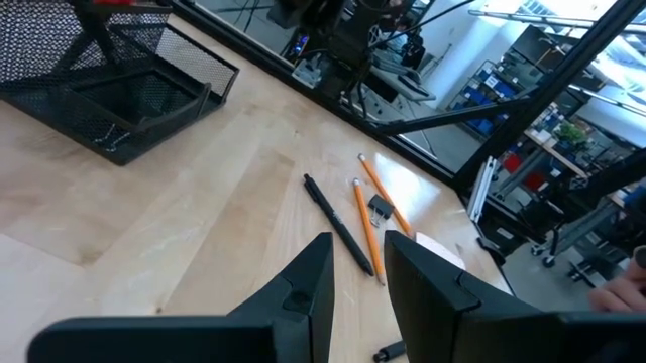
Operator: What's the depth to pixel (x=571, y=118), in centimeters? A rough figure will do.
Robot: It's 382 centimeters away.
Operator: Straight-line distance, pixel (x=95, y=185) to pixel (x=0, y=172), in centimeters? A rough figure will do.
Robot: It comes to 5 centimeters.
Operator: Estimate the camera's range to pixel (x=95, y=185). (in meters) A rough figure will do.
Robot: Roughly 0.22 meters from the viewpoint.
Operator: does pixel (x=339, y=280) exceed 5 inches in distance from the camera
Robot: yes
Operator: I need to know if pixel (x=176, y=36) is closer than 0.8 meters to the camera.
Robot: yes
